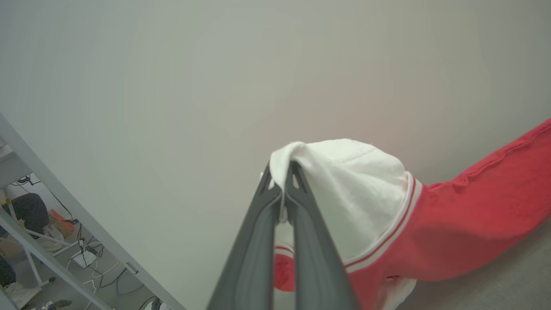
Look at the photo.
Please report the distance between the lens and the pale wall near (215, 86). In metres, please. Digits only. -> 0.313
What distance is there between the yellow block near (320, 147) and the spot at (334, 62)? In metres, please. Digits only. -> can't see any yellow block
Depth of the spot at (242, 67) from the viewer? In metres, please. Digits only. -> 0.312
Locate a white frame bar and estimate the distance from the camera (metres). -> (99, 231), 0.297 m
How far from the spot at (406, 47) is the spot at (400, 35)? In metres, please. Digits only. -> 0.023
